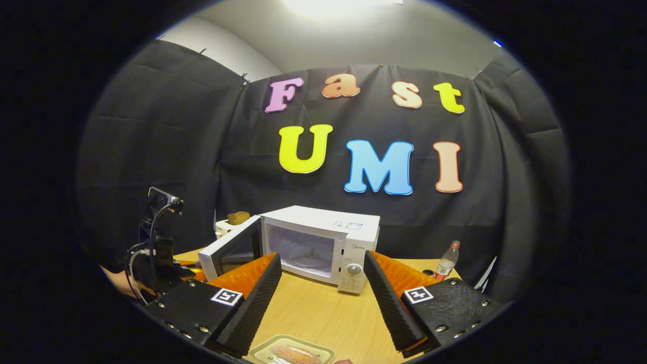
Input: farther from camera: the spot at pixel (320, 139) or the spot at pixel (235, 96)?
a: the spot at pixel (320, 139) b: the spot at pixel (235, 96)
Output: b
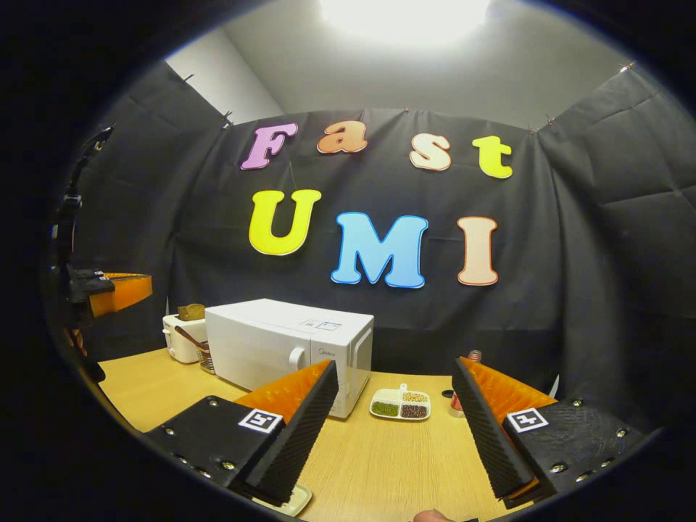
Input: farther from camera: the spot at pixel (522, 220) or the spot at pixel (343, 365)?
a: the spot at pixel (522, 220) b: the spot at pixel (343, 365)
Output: a
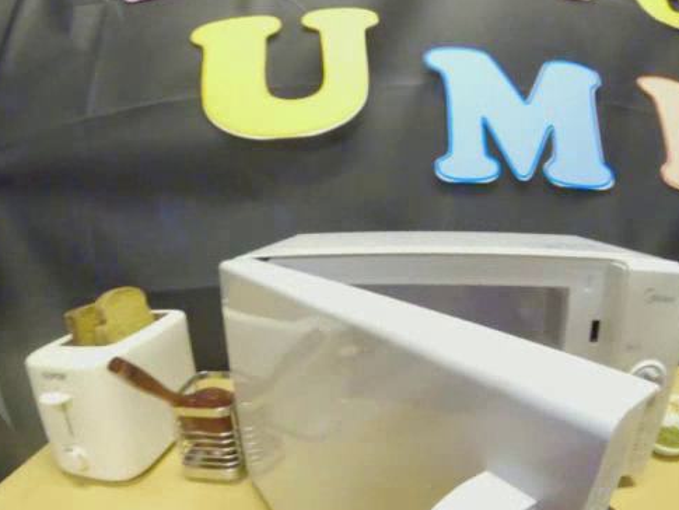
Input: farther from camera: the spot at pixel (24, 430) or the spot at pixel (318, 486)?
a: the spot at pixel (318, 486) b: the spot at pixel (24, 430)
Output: b
